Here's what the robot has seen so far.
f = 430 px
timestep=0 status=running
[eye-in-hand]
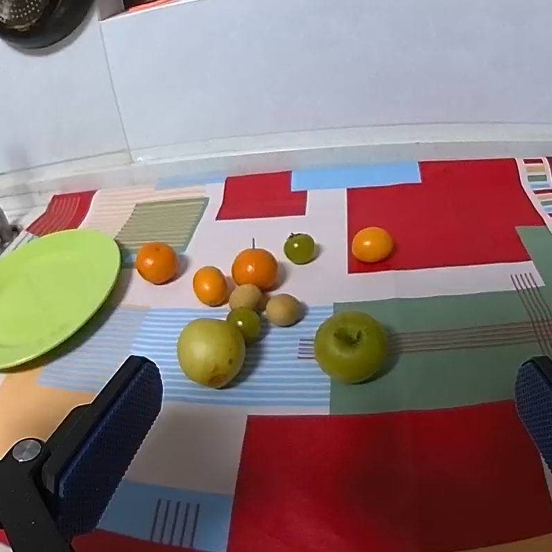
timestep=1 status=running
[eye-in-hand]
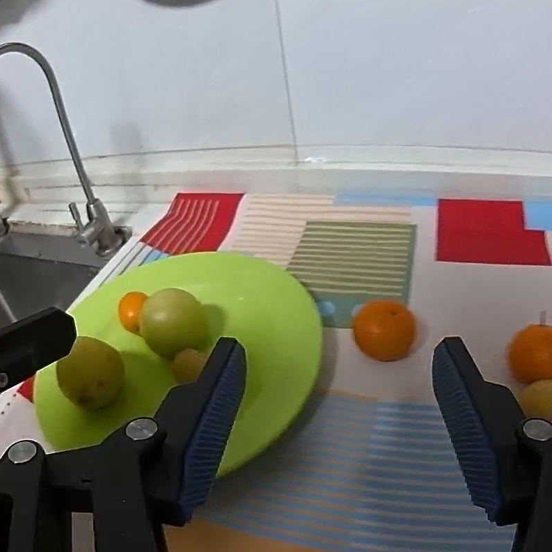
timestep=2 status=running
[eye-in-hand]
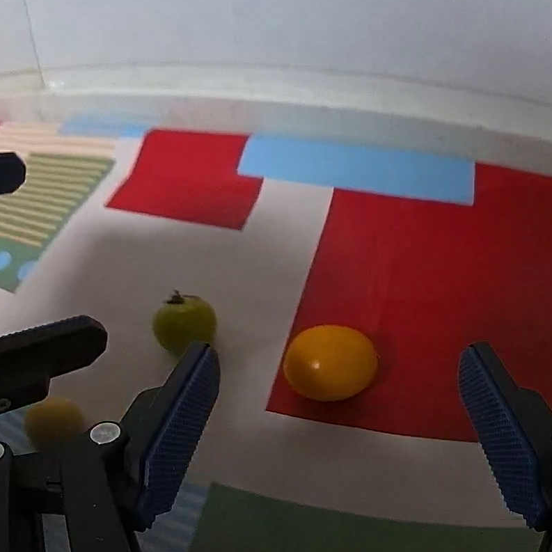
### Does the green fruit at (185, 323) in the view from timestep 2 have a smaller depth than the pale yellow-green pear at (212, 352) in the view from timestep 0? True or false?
True

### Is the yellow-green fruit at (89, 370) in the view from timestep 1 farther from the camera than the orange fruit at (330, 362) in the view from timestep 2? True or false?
True

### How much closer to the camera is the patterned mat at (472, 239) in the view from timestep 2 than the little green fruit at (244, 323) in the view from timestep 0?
7.3 cm

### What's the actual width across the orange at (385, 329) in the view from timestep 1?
4.1 cm

